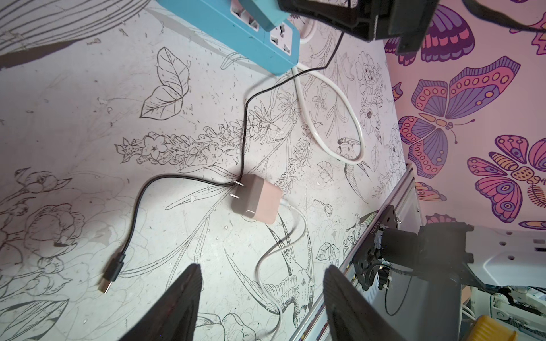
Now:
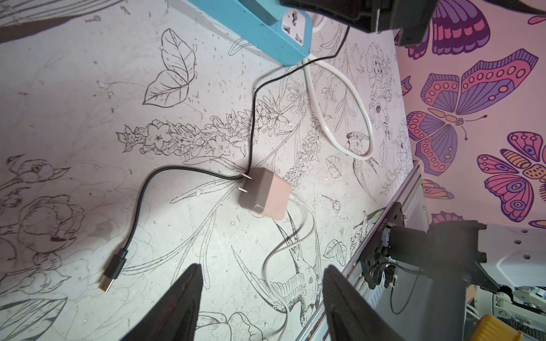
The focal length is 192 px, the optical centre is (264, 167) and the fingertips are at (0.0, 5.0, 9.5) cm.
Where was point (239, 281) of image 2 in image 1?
[232, 283]
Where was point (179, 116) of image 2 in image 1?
[174, 128]
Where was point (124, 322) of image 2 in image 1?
[121, 322]
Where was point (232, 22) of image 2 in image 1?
[223, 38]
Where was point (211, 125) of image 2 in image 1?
[204, 135]
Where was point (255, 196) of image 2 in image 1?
[246, 202]
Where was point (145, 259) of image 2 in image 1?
[142, 262]
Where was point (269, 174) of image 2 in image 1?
[259, 181]
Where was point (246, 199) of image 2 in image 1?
[238, 204]
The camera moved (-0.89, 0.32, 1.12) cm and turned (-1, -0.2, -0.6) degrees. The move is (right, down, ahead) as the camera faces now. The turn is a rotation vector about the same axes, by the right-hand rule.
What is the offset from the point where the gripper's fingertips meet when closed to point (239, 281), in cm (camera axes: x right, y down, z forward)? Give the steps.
Match in image 1: (232, 283)
Lens distortion: small
Corrected for the turn = (232, 283) rotated by (1, 0.2, 0.6) degrees = (232, 278)
Parallax in x = 232 - 239 = -7 px, too small to triangulate
Depth: about 19.6 cm
Right of the camera: about -2.6 cm
Down from the camera: about 10.9 cm
From the fingertips = (right, down, depth) - fingertips = (-2.6, 10.9, 19.6) - (0.0, 5.0, 9.5) = (-2.6, 5.9, 10.1) cm
If I closed now, would that point be between the fingertips? no
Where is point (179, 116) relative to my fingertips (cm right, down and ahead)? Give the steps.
Match in image 1: (174, 128)
Lens distortion: small
Corrected for the turn = (174, 128) rotated by (1, 0.2, 0.6) degrees = (175, 124)
Parallax in y = 124 - 116 = 8 px, too small to triangulate
Depth: about 16.5 cm
Right of the camera: about -7.3 cm
Down from the camera: about -4.1 cm
From the fingertips = (right, down, depth) - fingertips = (-7.3, -4.1, 16.5) - (0.0, 5.0, 9.5) = (-7.3, -9.1, 7.0) cm
If I closed now, would that point be between the fingertips? no
